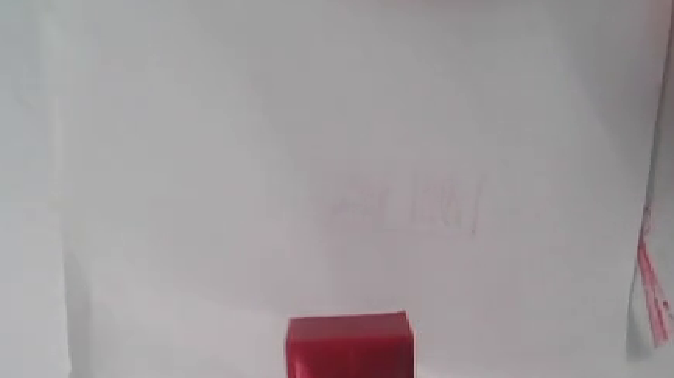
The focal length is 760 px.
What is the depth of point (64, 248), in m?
0.181
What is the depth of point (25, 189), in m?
0.177
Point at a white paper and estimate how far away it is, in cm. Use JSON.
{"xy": [301, 133], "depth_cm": 18.1}
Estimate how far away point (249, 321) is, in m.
0.190
